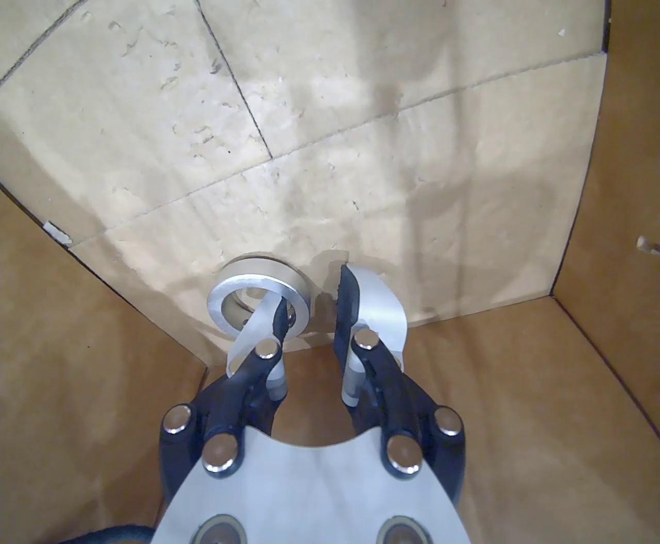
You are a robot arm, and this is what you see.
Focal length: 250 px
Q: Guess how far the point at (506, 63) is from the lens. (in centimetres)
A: 7.0 centimetres
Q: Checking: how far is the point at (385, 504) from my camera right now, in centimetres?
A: 5.0 centimetres
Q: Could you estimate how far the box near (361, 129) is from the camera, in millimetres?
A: 84 millimetres
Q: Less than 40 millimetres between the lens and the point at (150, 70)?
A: nope
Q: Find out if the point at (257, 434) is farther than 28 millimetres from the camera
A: yep
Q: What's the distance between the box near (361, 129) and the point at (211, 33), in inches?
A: 2.1 inches
